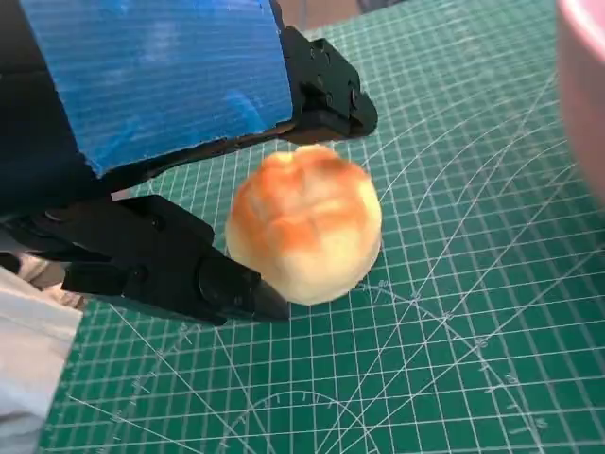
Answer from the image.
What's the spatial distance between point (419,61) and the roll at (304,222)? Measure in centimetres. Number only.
18.8
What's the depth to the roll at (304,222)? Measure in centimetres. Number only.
14.9
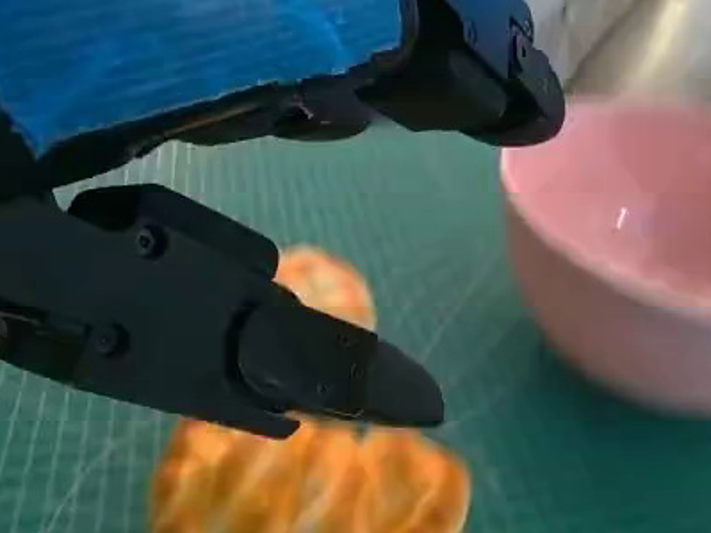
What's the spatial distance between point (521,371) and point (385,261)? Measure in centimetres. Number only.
10.9
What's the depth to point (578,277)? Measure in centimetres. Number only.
26.8
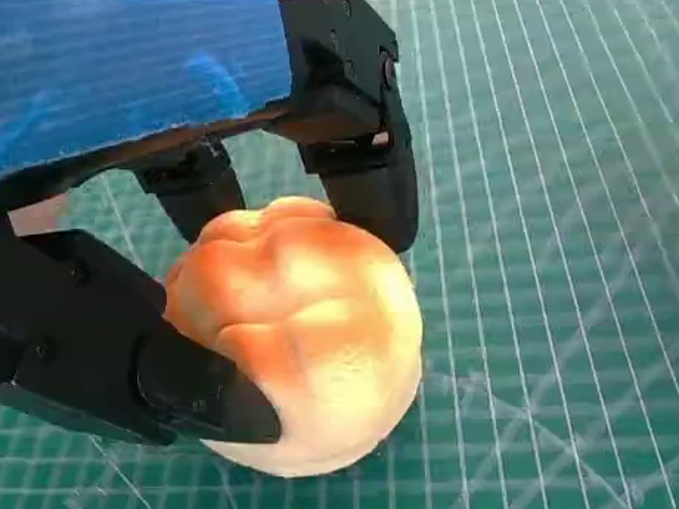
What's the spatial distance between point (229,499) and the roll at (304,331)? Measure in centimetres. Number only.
6.6
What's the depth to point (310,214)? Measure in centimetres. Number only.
14.1
